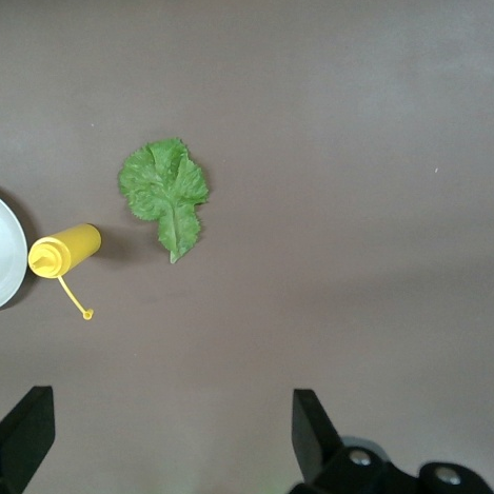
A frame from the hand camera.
Which side should I shove the green lettuce leaf at pixel (164,193) from, right or left, so it slides out of the frame across the closer side edge?
Right.

To move the view from the green lettuce leaf at pixel (164,193) over to the yellow squeeze bottle at pixel (64,252), should the frame pan right or left?
Left.

If a tool sits on the left side of the yellow squeeze bottle at pixel (64,252) in the camera's view and pushes it sideways, will the yellow squeeze bottle at pixel (64,252) move away from the gripper?
No.

